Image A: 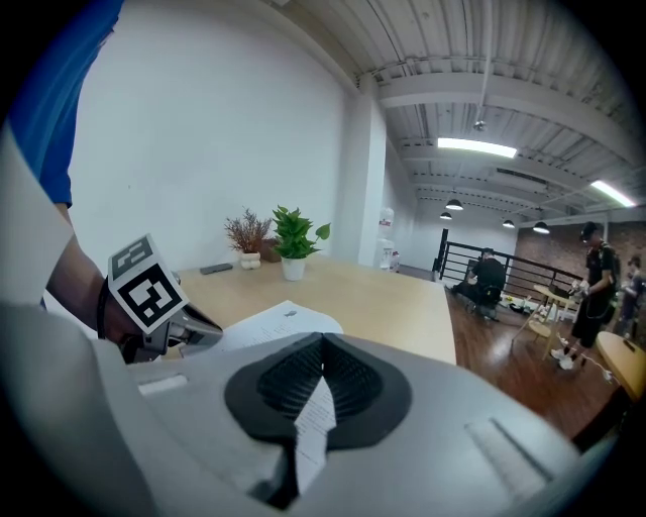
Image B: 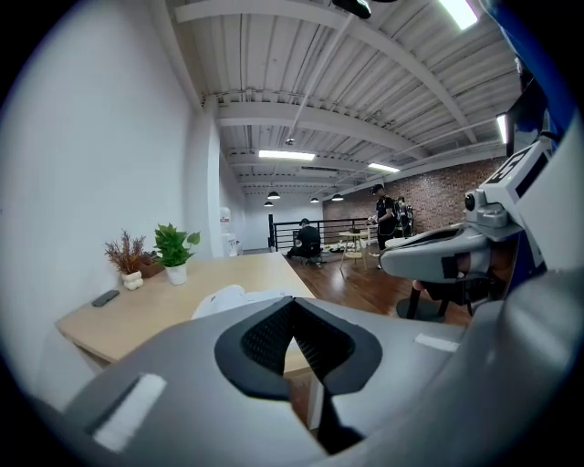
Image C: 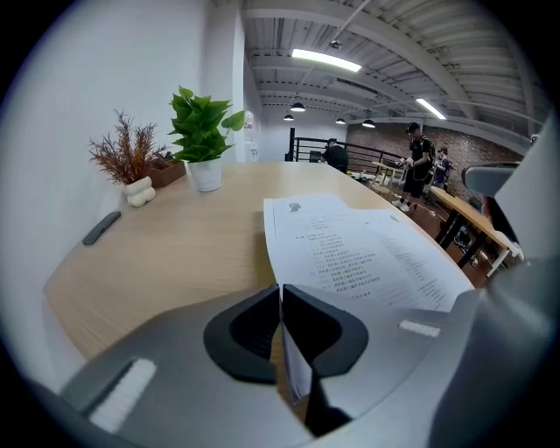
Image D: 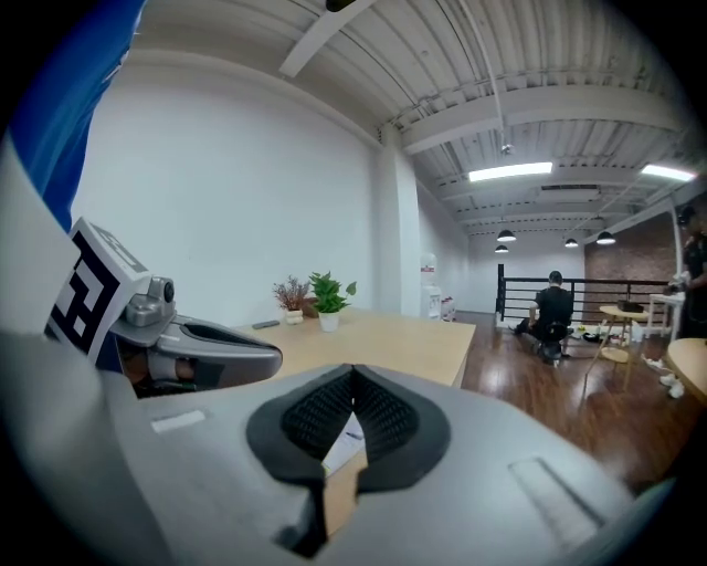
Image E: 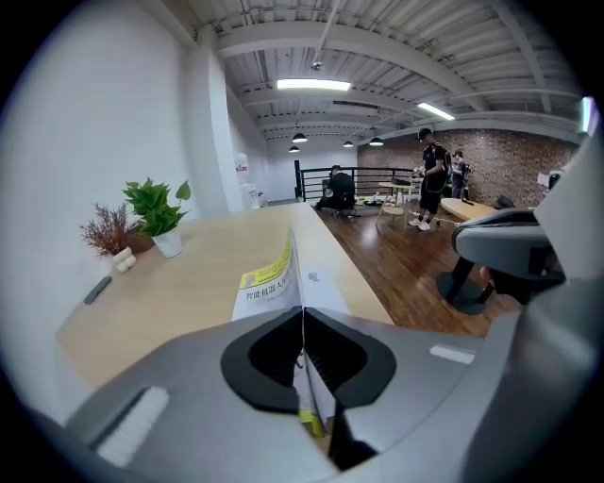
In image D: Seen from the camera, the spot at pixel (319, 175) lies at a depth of 1.2 metres.
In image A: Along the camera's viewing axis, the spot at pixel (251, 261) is 0.7 metres out.
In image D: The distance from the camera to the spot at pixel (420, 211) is 2.7 metres.
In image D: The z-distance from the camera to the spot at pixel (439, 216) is 3.5 metres.
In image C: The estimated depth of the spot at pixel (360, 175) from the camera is 3.4 metres.
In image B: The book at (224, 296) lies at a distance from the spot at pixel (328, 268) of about 2.7 metres.
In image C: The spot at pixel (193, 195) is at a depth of 0.4 metres.
